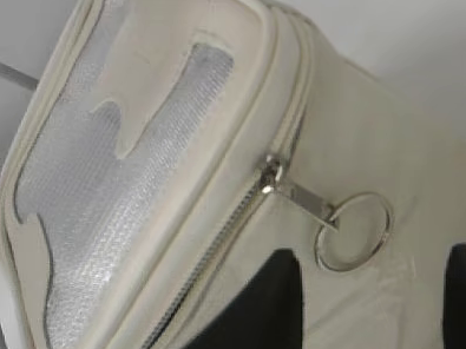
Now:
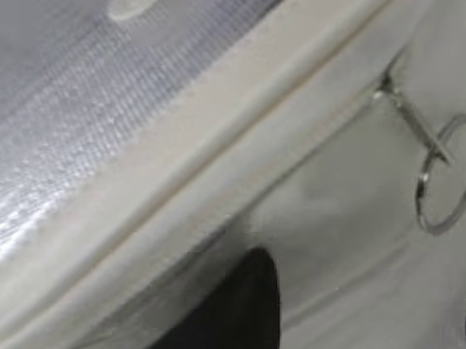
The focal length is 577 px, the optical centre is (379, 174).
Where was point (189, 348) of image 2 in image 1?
on the gripper
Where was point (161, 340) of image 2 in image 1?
on the gripper
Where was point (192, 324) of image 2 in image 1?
on the gripper
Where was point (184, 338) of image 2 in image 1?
on the gripper
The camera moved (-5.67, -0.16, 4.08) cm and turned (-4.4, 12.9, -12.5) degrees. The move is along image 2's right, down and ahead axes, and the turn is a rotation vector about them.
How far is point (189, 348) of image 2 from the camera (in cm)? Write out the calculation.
In image 1: it moves with the camera, so can't triangulate
Depth ≈ 8.2 cm
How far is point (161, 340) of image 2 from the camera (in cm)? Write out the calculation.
In image 1: it moves with the camera, so can't triangulate
Depth ≈ 8.5 cm
